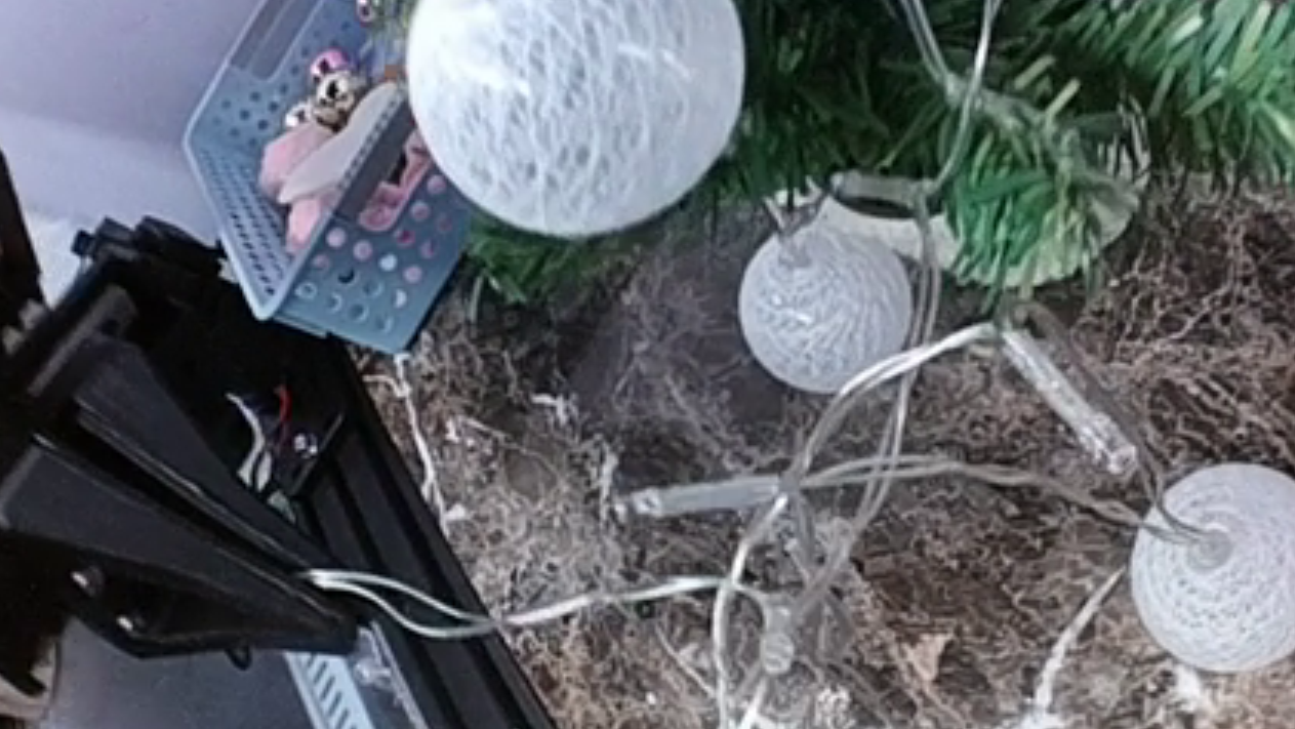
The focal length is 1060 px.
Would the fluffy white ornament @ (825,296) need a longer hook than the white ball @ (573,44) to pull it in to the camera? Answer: yes
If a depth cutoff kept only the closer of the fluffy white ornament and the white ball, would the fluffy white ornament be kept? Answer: no
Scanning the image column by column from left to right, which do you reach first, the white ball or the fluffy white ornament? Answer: the white ball
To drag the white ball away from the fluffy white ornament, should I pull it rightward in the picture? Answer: no
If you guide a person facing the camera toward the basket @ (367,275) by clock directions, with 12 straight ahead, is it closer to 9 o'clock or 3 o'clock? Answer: 3 o'clock
